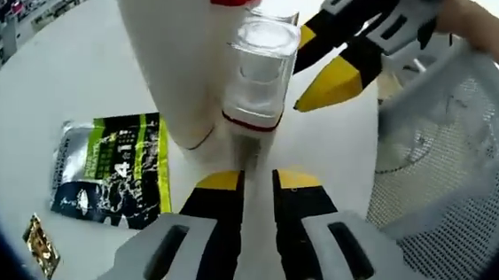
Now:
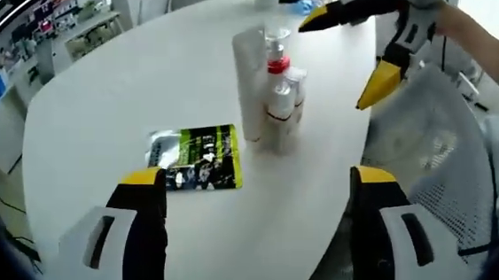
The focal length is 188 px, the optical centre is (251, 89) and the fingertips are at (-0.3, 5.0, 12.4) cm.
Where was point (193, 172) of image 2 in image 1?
[102, 193]
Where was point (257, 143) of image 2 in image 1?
[196, 151]
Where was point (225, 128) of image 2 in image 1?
[153, 117]
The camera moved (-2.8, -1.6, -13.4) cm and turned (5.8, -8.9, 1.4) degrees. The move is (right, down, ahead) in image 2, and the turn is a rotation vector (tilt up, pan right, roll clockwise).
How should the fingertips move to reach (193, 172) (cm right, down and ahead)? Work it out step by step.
Match in image 1: (102, 193)
Lens distortion: too large to triangulate
Estimated depth: about 25.0 cm
Right of the camera: about -8.5 cm
Down from the camera: about 12.3 cm
From the fingertips = (right, down, depth) - fingertips = (-8.5, 12.3, 25.0) - (-0.3, 5.0, 12.4) = (-8.2, 7.3, 12.6) cm
Would the fingertips close on that exact spot? no
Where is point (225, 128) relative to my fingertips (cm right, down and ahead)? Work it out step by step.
Match in image 1: (153, 117)
Lens distortion: too large to triangulate
Estimated depth: about 32.0 cm
Right of the camera = (x - centre x) * depth / focal length = (225 - 251) * 32.0 / 188 = -4.4 cm
Down from the camera = (y - centre y) * depth / focal length = (128 - 89) * 32.0 / 188 = 6.6 cm
From the fingertips = (right, down, depth) - fingertips = (-4.4, 6.6, 32.0) - (-0.3, 5.0, 12.4) = (-4.1, 1.6, 19.6) cm
Would the fingertips close on that exact spot? no
